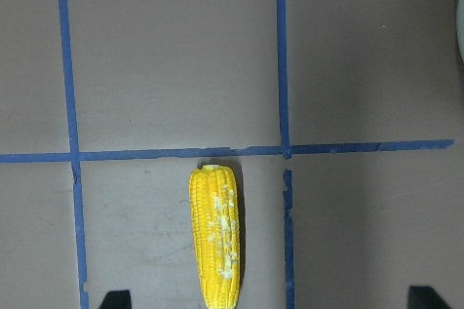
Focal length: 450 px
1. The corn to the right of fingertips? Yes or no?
no
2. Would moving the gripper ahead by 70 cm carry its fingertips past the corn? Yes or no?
yes
